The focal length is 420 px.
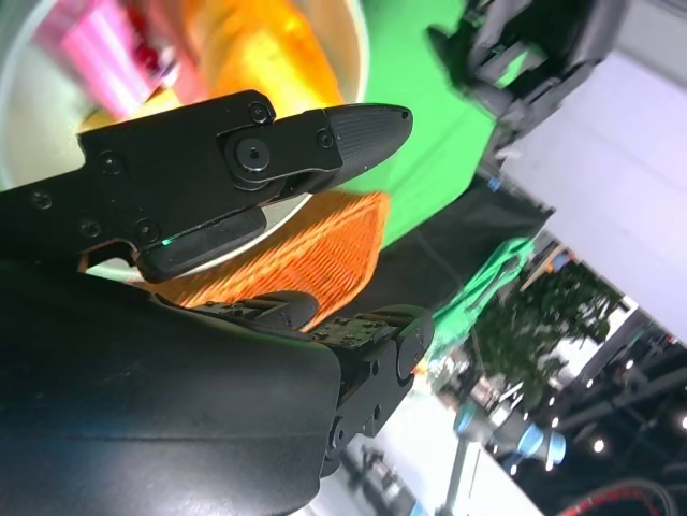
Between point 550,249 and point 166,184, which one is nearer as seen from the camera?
point 166,184

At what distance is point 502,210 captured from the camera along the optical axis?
45.79 inches

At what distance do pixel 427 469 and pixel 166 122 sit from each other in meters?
2.03

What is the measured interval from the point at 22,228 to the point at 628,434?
5.99 metres

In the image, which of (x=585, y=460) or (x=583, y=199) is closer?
(x=583, y=199)

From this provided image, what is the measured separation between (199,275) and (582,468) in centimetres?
581.6

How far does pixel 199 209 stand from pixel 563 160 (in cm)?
285.6

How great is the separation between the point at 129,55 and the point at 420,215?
581 millimetres

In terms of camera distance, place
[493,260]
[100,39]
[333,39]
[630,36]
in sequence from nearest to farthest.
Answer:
1. [100,39]
2. [333,39]
3. [493,260]
4. [630,36]

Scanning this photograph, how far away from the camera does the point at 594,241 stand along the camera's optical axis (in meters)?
2.66

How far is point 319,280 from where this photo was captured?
0.54m

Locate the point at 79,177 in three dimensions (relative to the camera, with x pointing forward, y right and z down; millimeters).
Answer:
(65, -42, -12)

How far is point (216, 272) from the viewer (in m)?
0.33

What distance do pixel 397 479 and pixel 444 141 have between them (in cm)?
118.8

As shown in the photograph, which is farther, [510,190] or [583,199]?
[583,199]

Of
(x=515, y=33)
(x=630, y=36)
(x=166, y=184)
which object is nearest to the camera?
(x=166, y=184)

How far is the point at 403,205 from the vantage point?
66.0cm

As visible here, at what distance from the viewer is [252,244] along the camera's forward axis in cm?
35.7

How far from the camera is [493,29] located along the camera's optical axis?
288mm

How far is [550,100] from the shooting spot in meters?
0.31

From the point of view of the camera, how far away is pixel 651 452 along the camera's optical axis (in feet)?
14.96

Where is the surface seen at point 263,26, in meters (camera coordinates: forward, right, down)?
(0.182, -0.037, -0.101)

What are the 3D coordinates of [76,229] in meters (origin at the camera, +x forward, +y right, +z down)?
(0.064, -0.042, -0.004)
